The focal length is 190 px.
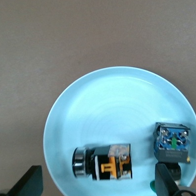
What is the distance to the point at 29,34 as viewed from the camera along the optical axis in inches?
9.75

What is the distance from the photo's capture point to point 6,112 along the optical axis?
261 millimetres

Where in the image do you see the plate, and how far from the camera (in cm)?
(115, 103), 23.6 cm

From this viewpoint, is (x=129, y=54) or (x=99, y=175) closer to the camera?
(x=99, y=175)

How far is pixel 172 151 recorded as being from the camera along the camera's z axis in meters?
0.203

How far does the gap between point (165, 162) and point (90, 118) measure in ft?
0.331

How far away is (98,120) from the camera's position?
0.790 ft

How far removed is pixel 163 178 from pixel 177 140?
9.3cm

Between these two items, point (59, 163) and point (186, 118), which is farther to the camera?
point (59, 163)

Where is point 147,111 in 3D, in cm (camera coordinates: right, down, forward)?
(6.1, 1.7, 23.2)

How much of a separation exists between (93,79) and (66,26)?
7.6cm

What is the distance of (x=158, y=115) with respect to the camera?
0.230 metres

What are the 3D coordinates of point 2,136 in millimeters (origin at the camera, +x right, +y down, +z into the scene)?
(-126, 51, 264)

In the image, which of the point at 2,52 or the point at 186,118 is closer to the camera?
the point at 186,118

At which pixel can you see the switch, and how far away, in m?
(103, 161), 0.208 m

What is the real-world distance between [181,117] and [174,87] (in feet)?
0.138

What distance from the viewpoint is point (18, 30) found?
24.9cm

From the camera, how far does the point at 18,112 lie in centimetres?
25.8

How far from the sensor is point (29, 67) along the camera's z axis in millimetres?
251
